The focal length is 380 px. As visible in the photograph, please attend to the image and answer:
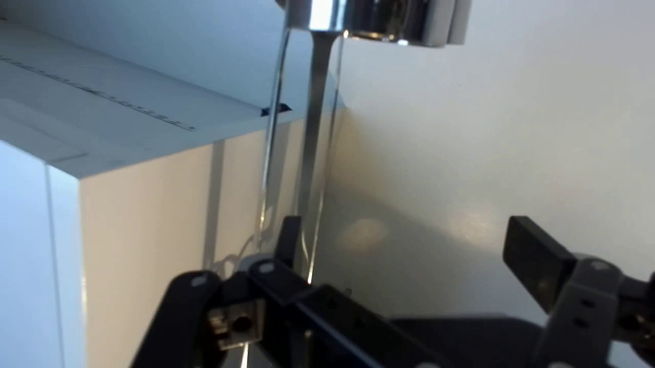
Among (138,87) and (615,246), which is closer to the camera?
(615,246)

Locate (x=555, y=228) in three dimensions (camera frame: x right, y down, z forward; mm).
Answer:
(233, 45, 389)

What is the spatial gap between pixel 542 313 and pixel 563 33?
0.959 ft

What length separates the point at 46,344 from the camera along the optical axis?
210mm

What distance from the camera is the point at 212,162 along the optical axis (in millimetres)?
242

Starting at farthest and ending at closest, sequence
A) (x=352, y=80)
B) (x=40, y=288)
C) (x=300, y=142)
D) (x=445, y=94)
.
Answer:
1. (x=352, y=80)
2. (x=445, y=94)
3. (x=300, y=142)
4. (x=40, y=288)

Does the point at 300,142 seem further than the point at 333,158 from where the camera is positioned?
No

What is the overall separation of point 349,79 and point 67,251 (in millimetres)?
330

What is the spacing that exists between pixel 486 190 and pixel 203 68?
15.14 inches

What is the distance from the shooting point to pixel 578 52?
34.5cm

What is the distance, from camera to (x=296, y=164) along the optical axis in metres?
0.372

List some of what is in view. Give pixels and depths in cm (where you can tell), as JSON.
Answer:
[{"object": "white cabinet", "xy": [149, 214], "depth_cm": 20.5}, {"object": "shiny ladle bowl", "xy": [378, 22]}]

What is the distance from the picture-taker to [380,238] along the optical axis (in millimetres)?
469

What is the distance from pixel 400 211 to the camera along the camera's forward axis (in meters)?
0.449

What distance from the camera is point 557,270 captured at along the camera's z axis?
4.90 inches

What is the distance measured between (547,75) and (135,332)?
40.0 centimetres

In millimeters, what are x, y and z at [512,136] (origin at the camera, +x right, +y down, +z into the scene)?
(186, -50, 382)

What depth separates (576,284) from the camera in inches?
3.95
